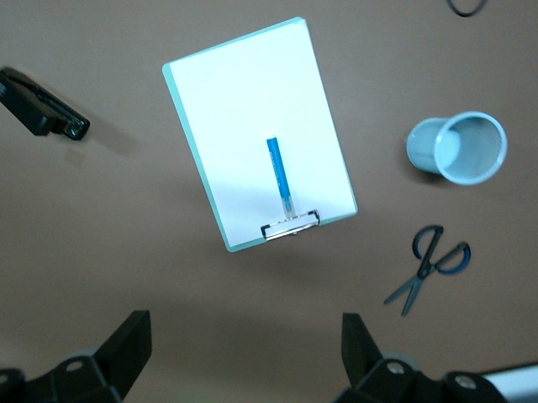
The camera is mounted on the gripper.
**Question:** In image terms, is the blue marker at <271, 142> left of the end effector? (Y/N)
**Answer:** N

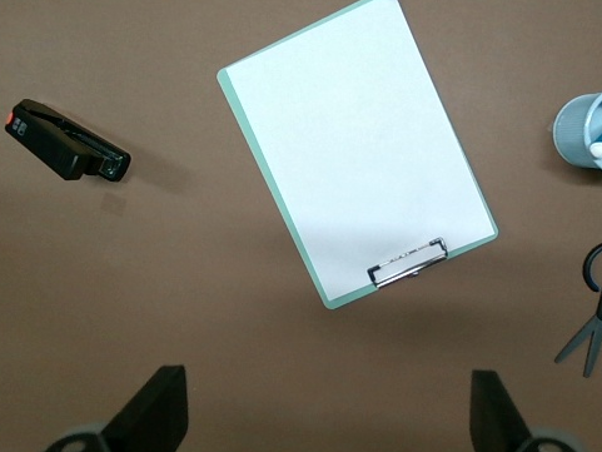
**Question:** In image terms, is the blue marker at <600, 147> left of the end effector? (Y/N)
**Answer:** N

